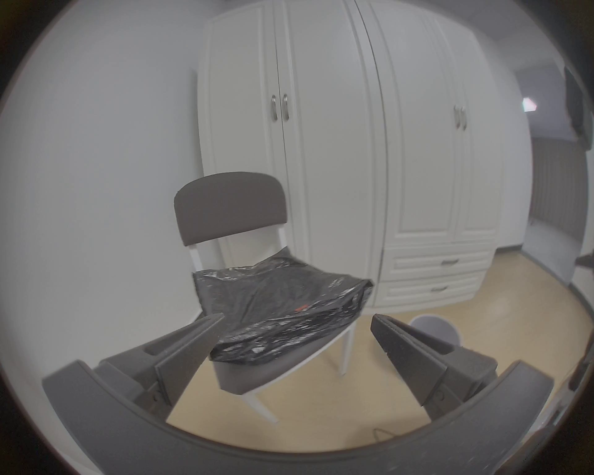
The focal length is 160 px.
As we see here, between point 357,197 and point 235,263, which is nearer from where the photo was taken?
point 357,197

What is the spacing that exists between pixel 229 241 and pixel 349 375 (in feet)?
2.74

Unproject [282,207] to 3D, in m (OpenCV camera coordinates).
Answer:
(-0.052, -0.117, 0.604)

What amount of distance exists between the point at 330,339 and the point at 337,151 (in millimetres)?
611

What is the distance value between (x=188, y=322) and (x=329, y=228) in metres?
0.94

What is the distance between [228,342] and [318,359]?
1.948 ft

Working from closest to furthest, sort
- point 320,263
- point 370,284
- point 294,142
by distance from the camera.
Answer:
point 370,284 < point 294,142 < point 320,263

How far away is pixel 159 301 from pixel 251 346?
0.65 m

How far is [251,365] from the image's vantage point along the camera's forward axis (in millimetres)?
250

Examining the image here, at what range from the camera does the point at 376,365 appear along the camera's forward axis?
1.784 feet

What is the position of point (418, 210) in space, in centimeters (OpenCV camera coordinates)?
(52.6, -11.8, 58.3)

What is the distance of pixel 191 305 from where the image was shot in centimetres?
80.2

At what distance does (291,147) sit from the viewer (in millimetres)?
573

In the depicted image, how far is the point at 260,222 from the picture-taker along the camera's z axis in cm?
55.9

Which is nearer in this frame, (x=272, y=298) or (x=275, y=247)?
(x=272, y=298)

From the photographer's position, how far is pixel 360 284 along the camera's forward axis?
1.186 ft

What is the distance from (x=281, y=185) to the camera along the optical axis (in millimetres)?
633

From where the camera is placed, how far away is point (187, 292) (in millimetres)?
778

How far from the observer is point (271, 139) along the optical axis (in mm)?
570

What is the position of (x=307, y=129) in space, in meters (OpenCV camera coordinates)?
(0.043, -0.414, 0.540)

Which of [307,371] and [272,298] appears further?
[307,371]

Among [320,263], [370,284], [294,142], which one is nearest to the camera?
[370,284]

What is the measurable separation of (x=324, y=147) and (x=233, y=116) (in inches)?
16.04
